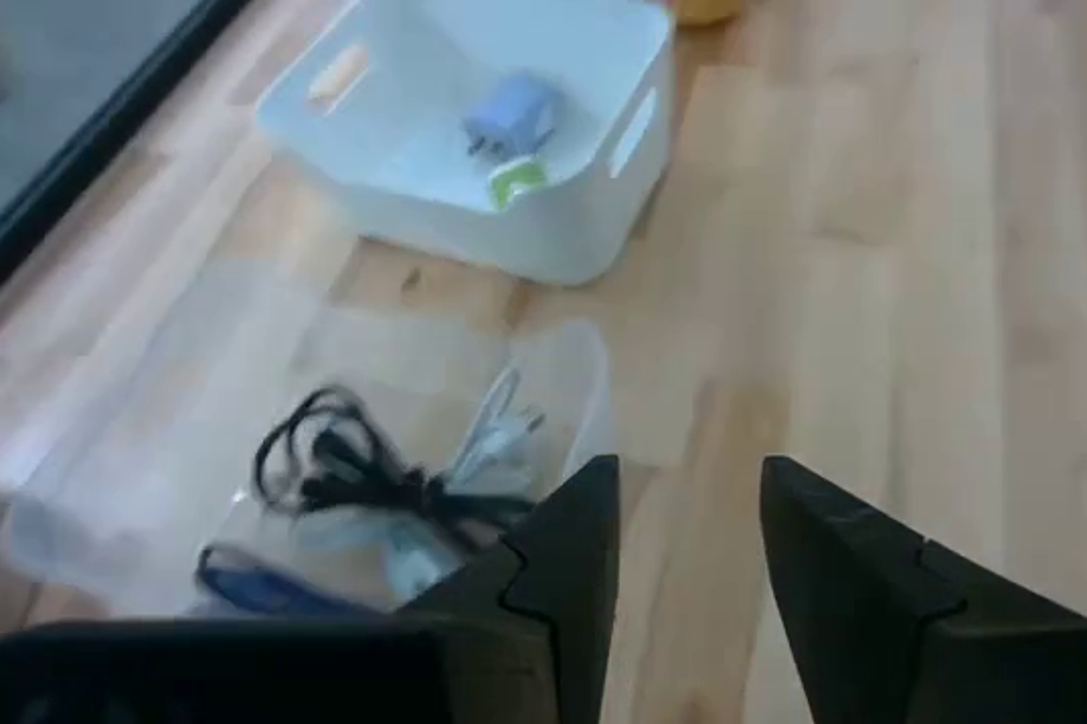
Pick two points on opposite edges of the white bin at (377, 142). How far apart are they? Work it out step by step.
True size ≈ 20.6 cm
Edge pixels: (278, 142), (669, 142)
Size in pixels = 669 − 278 = 391 px
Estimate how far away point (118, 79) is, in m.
0.479
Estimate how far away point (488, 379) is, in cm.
33.2
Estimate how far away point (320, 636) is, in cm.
3.5
